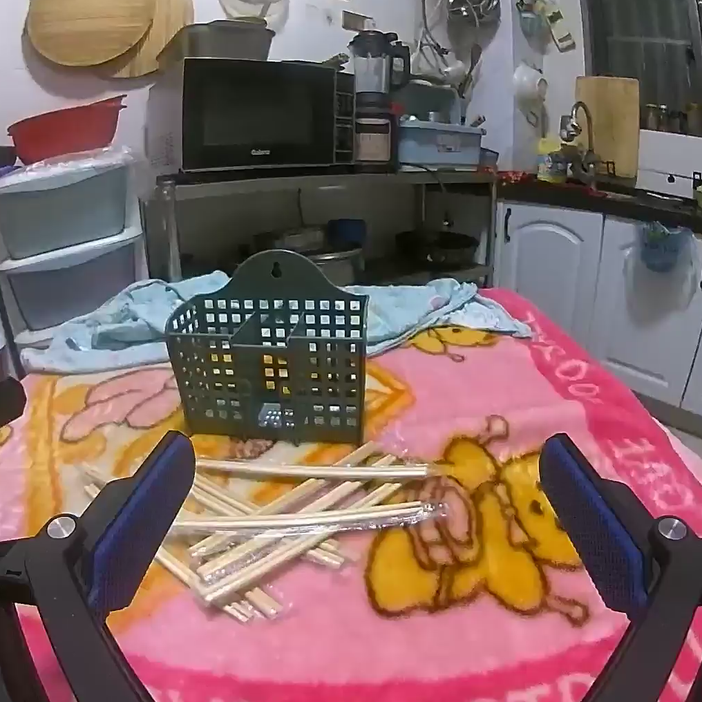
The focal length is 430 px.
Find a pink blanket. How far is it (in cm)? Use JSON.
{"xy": [454, 644], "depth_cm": 18.5}
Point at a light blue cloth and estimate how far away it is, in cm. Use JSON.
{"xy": [124, 332], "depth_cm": 53.9}
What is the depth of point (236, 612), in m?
0.203
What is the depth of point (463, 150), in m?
1.393
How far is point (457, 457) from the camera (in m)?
0.352
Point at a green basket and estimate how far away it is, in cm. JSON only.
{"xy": [266, 354], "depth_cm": 34.2}
